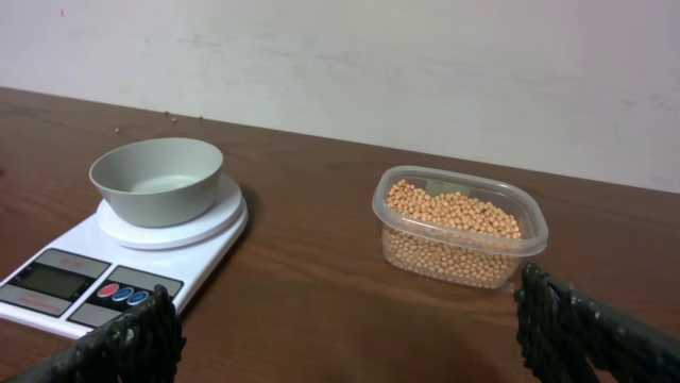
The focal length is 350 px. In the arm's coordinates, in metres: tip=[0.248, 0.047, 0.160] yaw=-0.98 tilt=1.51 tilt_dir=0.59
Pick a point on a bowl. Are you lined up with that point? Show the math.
Bowl: at (154, 177)
Going straight down, the gripper lands: below the image
Gap right in the image ≈ -0.198 m
Gap up in the image ≈ 0.277 m
Image right, in the arm's axes = (cos(yaw), sin(yaw)) = (cos(-0.98), sin(-0.98)) = (0.557, -0.830)
Image up, in the arm's axes = (-sin(yaw), cos(yaw)) = (0.830, 0.557)
Move = gap right × image right + gap up × image up = -0.198 × (0.557, -0.830) + 0.277 × (0.830, 0.557) = (0.120, 0.319) m
Goal = tip + move = (0.248, 0.047) + (0.120, 0.319) = (0.368, 0.366) m
Length of the move = √(0.120² + 0.319²) = 0.341 m
Lined up (within 0.02 m)? 0.341 ≥ 0.02, so no
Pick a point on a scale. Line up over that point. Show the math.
Scale: at (92, 275)
Going straight down, the gripper lands: below the image
Gap right in the image ≈ -0.198 m
Gap up in the image ≈ 0.155 m
Image right, in the arm's axes = (cos(yaw), sin(yaw)) = (cos(-0.98), sin(-0.98)) = (0.557, -0.830)
Image up, in the arm's axes = (-sin(yaw), cos(yaw)) = (0.830, 0.557)
Move = gap right × image right + gap up × image up = -0.198 × (0.557, -0.830) + 0.155 × (0.830, 0.557) = (0.018, 0.251) m
Goal = tip + move = (0.248, 0.047) + (0.018, 0.251) = (0.266, 0.298) m
Length of the move = √(0.018² + 0.251²) = 0.252 m
Lined up already (within 0.02 m)? 0.252 ≥ 0.02, so no
